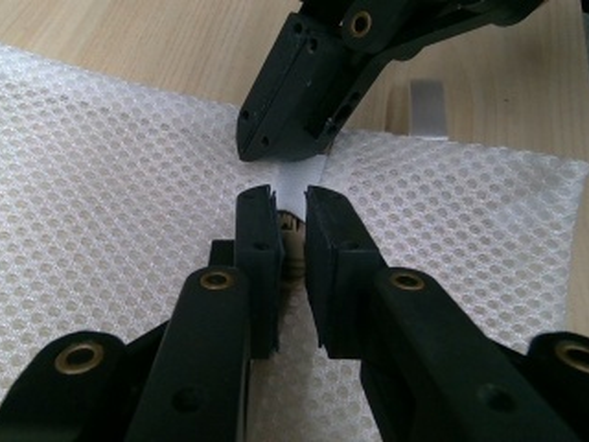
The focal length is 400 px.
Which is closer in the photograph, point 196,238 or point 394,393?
point 394,393

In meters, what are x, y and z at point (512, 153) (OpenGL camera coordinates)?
(0.061, 0.019, -0.118)

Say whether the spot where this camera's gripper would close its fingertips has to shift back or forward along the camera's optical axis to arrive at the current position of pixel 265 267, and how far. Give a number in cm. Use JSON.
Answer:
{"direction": "back", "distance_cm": 3.9}

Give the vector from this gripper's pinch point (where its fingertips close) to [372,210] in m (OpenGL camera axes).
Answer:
(0.022, 0.005, -0.007)

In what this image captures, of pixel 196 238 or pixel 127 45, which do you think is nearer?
pixel 196 238

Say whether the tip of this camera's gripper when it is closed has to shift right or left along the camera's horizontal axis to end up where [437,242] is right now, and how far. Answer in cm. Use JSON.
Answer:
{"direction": "right", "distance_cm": 4.0}

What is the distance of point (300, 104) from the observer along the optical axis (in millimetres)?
99

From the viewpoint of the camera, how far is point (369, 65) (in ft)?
0.302

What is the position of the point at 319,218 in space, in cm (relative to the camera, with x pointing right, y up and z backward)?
(0.5, 0.1, -8.4)

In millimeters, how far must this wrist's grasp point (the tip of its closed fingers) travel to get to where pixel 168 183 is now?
42

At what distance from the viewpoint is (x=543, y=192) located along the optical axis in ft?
0.378

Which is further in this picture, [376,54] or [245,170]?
[245,170]

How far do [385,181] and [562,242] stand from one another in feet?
0.163

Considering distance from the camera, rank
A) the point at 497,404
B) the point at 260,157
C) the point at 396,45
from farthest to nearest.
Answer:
1. the point at 260,157
2. the point at 396,45
3. the point at 497,404

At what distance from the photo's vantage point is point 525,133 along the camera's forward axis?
150 mm

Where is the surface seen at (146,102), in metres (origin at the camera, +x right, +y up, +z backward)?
(-0.049, 0.039, -0.127)

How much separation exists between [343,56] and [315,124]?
0.73 inches

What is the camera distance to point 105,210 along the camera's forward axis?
0.112m

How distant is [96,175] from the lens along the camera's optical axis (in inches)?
4.59

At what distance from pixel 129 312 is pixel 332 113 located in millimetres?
73

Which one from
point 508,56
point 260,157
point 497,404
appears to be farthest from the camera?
point 508,56

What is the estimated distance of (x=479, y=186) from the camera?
0.119 meters

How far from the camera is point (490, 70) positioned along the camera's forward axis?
6.34 inches

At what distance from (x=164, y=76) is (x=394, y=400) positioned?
0.404ft

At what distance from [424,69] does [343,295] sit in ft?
0.377

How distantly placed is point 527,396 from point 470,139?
0.114 meters

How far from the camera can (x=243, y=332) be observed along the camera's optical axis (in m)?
0.058
